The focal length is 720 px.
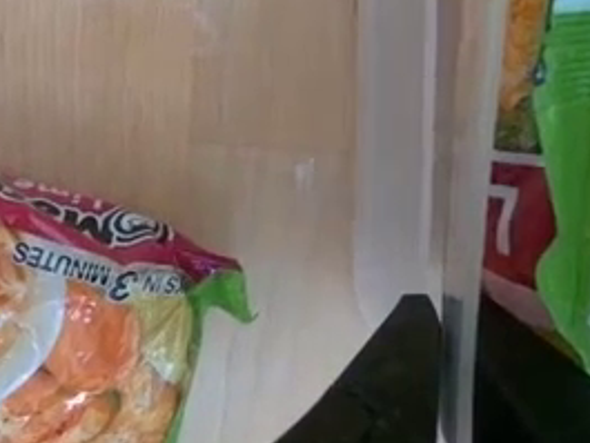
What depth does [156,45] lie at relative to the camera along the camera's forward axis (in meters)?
0.15

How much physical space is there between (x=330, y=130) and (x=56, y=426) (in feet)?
0.27

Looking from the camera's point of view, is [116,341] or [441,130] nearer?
[116,341]

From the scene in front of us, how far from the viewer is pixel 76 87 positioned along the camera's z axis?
15.2cm

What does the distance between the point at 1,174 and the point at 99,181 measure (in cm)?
2.0

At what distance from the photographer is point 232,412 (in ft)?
0.57

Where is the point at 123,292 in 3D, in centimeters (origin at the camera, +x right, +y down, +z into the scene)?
(-3.0, 1.3, 13.3)

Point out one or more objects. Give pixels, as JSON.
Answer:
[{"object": "clear tub wall", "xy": [415, 61]}]

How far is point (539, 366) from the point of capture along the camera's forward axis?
0.253ft

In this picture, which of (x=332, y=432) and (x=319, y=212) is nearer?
(x=332, y=432)

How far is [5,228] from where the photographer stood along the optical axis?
12.8 cm

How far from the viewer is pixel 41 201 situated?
0.459 feet

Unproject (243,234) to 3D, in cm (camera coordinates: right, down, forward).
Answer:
(-1.1, 0.3, 16.6)

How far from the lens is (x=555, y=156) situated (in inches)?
3.77

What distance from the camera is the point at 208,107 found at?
6.22 inches

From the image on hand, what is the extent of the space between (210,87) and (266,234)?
35 mm

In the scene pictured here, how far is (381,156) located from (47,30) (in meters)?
0.08

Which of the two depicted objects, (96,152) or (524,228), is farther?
(96,152)
